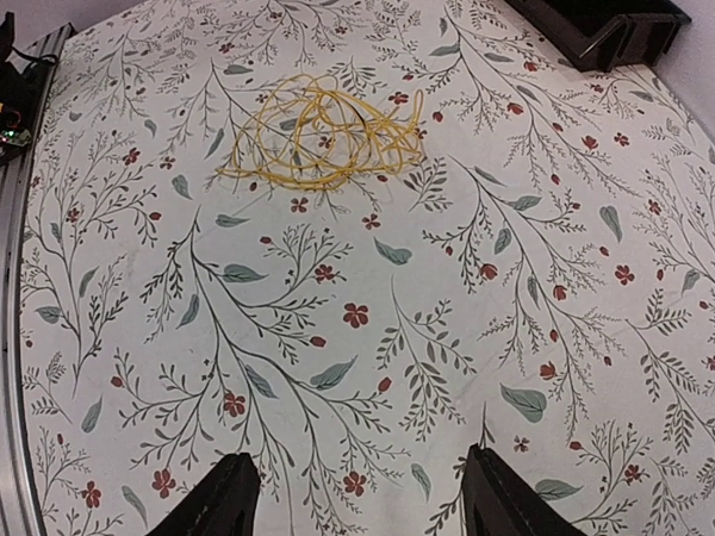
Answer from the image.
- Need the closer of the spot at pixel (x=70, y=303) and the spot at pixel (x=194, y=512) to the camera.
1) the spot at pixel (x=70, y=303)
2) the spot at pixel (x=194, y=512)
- 2
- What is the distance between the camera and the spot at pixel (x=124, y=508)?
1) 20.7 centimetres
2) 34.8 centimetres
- 1
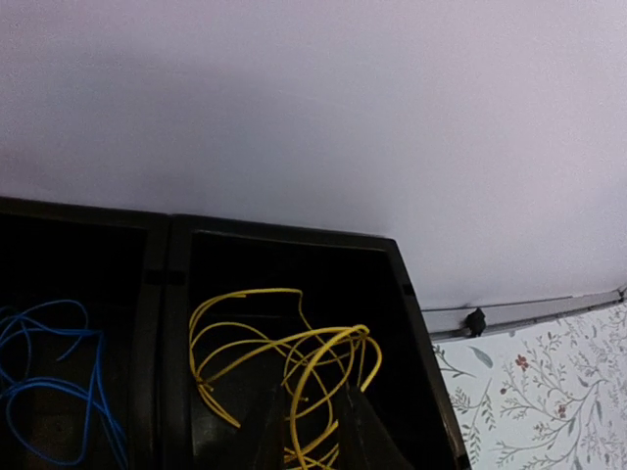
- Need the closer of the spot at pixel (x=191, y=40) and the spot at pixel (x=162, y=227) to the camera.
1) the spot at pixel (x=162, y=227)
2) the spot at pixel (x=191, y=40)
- 2
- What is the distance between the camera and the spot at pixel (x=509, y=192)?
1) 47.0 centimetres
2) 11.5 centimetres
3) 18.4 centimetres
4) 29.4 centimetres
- 3
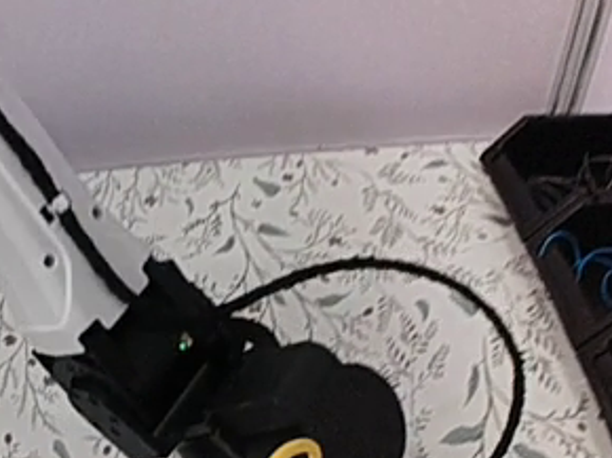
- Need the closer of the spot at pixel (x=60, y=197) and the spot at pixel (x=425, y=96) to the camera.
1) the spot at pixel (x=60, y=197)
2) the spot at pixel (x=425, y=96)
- 1
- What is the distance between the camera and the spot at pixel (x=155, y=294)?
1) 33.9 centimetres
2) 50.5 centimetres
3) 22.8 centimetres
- 1
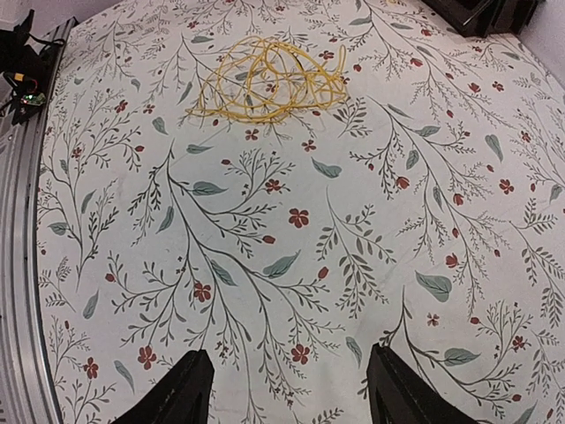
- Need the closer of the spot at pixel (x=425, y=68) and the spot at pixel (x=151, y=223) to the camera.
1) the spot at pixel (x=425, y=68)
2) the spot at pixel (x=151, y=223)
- 2
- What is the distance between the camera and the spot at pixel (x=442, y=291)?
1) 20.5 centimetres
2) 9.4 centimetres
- 1
